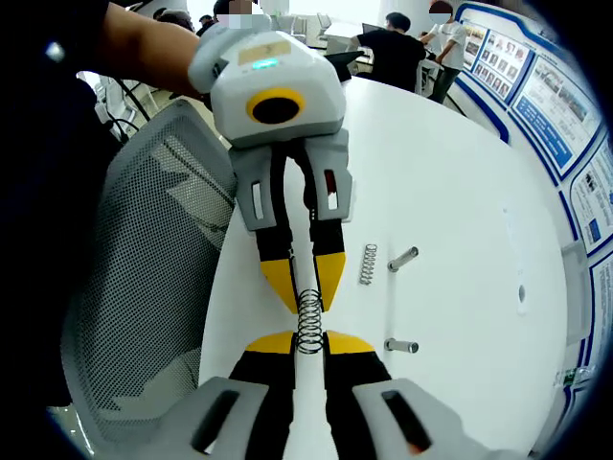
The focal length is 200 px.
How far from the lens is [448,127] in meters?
0.442

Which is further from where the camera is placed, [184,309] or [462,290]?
[462,290]

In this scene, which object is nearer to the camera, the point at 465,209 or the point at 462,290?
the point at 462,290

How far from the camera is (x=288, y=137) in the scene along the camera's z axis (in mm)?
120

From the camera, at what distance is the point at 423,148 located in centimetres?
37.2

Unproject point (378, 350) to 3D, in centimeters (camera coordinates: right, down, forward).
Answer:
(8.3, 13.8, 20.8)

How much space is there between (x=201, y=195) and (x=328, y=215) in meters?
0.205

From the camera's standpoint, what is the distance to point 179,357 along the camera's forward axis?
0.189 meters

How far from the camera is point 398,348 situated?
0.181 m

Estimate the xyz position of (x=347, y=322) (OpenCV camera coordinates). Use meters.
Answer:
(0.043, 0.101, 0.222)

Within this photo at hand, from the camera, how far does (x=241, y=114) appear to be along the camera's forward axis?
0.082 meters

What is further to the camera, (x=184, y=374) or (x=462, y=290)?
(x=462, y=290)

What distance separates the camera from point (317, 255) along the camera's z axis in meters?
0.136

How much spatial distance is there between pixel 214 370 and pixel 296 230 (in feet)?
0.696

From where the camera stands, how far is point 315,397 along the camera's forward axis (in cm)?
18.1

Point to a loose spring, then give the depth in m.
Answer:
[369,264], 0.253 m

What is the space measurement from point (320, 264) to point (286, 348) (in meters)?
0.064

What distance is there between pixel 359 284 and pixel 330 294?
0.115 metres
